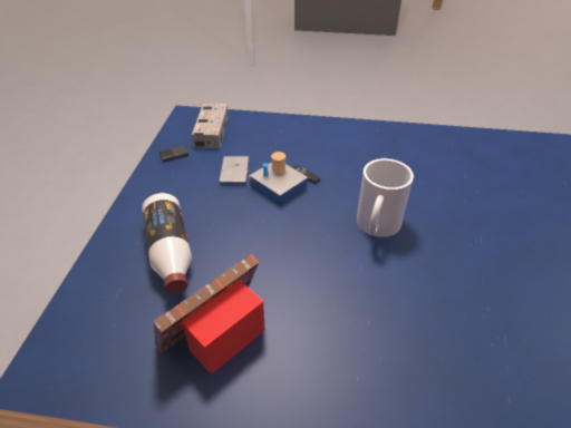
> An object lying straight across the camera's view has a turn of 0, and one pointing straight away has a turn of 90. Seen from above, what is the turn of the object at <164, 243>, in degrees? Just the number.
71
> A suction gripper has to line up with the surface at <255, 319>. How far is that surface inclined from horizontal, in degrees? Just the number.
90
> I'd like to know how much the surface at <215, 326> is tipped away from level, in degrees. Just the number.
0
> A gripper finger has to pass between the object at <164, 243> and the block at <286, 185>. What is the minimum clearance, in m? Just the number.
0.135
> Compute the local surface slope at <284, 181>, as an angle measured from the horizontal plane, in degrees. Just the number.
0
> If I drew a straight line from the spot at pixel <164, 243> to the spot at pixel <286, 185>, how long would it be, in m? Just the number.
0.238
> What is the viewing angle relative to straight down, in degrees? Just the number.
47
